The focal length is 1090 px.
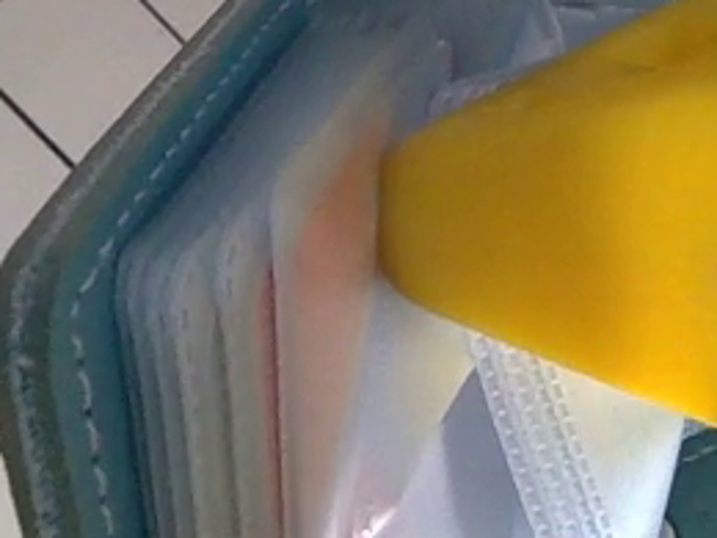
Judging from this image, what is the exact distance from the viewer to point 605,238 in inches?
3.53

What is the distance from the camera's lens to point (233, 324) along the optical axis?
0.219ft

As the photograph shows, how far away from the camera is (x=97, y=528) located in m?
0.065

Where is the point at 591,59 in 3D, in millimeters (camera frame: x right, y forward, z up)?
(21, 95, 19)

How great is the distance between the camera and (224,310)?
0.066 meters

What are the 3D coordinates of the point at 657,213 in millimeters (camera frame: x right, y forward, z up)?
(24, 87, 4)

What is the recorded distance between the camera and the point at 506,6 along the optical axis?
10.8cm

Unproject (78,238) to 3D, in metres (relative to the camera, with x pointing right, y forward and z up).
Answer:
(-0.016, 0.063, 0.002)

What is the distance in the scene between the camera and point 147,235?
0.220 ft

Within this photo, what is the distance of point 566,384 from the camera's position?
108 mm

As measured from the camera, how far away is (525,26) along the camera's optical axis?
109mm

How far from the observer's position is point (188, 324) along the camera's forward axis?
6.4cm

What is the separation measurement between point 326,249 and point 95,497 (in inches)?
1.09

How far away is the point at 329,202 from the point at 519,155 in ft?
0.058
